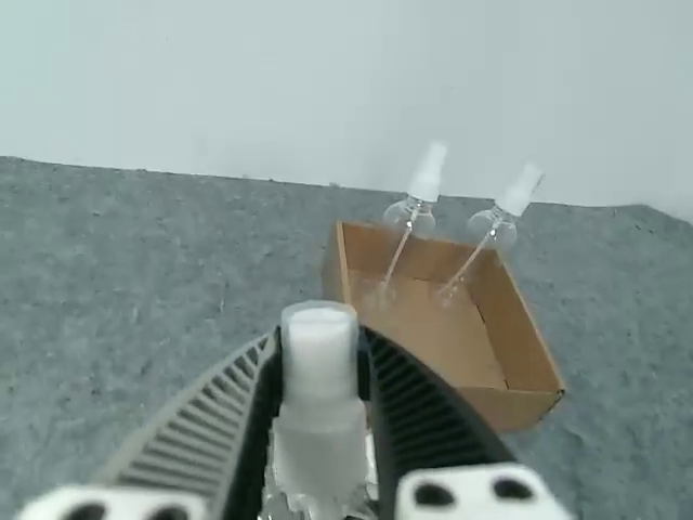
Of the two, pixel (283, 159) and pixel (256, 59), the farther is pixel (283, 159).
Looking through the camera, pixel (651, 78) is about 24 in away.
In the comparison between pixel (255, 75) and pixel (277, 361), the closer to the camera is pixel (277, 361).
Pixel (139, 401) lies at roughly 14 in from the camera.
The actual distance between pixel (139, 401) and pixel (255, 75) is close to 14 in.
